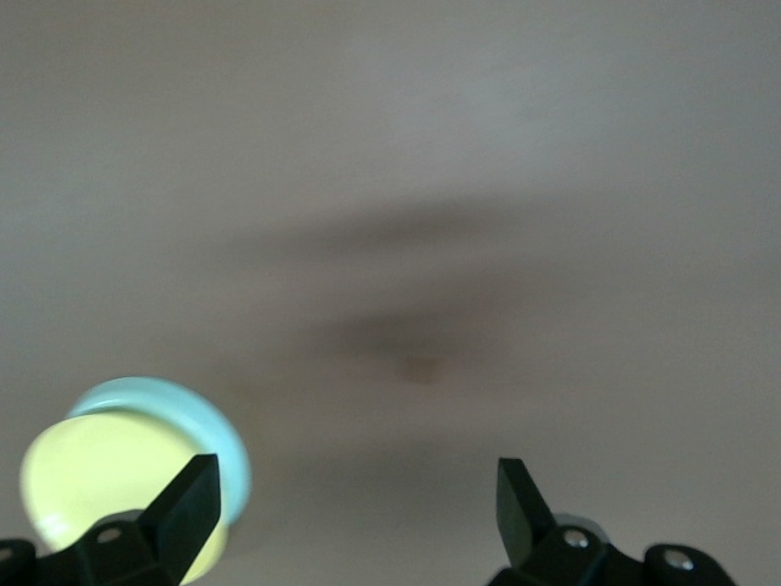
[INFO] yellow plate in frame: true
